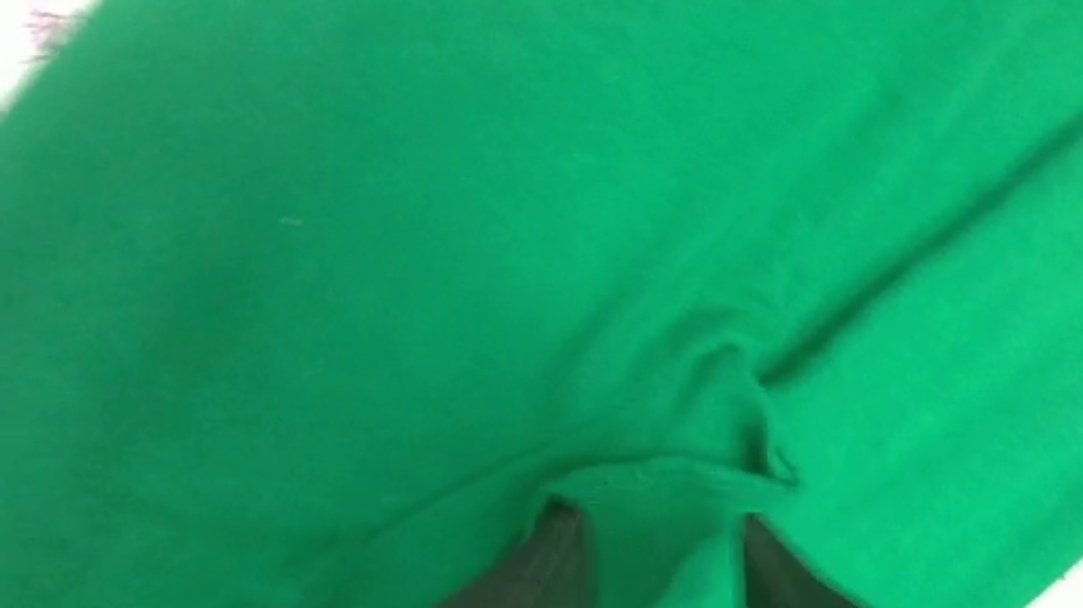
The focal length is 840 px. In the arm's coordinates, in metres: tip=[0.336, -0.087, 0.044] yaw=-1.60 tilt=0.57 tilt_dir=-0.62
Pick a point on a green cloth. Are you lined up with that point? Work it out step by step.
Green cloth: at (883, 227)
Spot straight below the gripper: (627, 482)
Error right in the picture ~ 0.058 m
Error up in the picture ~ 0.045 m
Picture right, in the arm's axes = (cos(yaw), sin(yaw)) = (cos(-1.60), sin(-1.60)) = (-0.029, -1.000)
Picture up, in the arm's axes = (-sin(yaw), cos(yaw)) = (1.000, -0.029)
Move = error right * picture right + error up * picture up = 0.058 * (-0.029, -1.000) + 0.045 * (1.000, -0.029) = (0.043, -0.059) m
Target = tip + move = (0.336, -0.087) + (0.043, -0.059) = (0.379, -0.146) m
Distance to move = sqrt(0.043**2 + (-0.059)**2) = 0.073 m
Lined up (within 0.02 m)? 0.073 >= 0.02, so no
